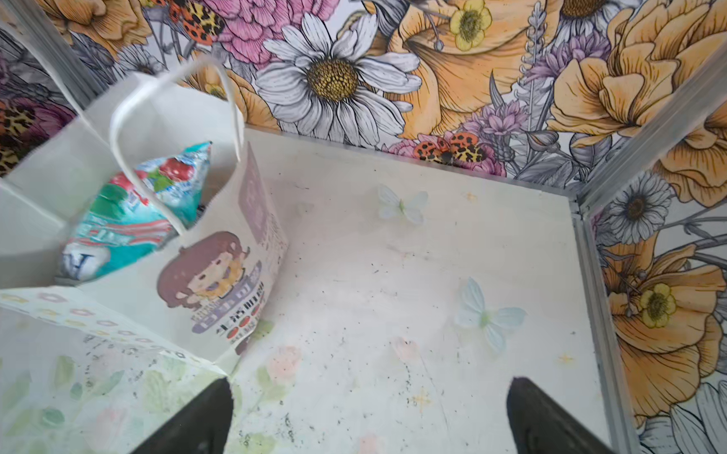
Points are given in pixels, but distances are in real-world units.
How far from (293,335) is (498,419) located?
304 millimetres

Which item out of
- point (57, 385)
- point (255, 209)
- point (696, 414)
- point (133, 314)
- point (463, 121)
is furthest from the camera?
point (463, 121)

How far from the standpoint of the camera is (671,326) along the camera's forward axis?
389mm

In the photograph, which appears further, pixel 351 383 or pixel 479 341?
pixel 479 341

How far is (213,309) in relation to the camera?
283mm

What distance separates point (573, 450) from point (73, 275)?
0.313m

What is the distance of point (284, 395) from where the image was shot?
37.9 cm

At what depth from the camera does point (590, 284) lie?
487 mm

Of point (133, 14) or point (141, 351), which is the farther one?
point (133, 14)

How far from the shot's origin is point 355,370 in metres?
0.396

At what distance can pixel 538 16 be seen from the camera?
401 mm

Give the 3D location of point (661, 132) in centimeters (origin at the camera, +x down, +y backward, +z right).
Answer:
(-14.5, -44.9, 48.4)

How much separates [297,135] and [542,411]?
0.685 metres

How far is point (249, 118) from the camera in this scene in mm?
685

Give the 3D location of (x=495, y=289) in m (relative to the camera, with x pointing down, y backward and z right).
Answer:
(0.100, -0.466, 0.222)

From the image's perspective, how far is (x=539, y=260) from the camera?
0.497 meters

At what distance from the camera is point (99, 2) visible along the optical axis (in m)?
0.557

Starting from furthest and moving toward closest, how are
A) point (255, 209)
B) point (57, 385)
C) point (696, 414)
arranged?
point (57, 385) → point (696, 414) → point (255, 209)

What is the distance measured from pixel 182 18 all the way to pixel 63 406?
1.982 feet

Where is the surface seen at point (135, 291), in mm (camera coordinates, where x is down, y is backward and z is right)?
(43, -204, -163)

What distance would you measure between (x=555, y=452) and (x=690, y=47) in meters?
0.587

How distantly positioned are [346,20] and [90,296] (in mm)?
479
